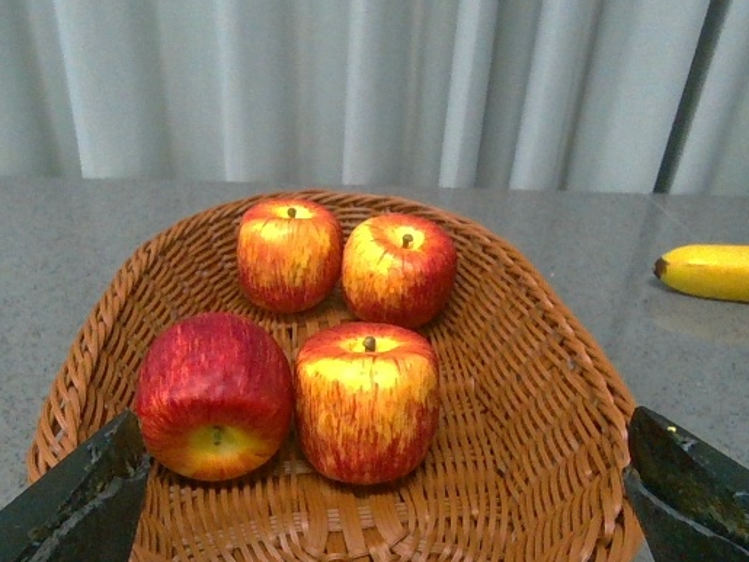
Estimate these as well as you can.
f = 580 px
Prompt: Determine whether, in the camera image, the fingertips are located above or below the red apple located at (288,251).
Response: In the camera image, the fingertips are below the red apple located at (288,251).

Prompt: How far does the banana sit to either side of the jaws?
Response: About 28.4cm to the right, I think.

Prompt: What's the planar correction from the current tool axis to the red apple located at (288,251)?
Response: It's 2.9cm to the left and 8.5cm down.

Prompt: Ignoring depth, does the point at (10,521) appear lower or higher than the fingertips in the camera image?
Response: The point at (10,521) is lower in the camera image.

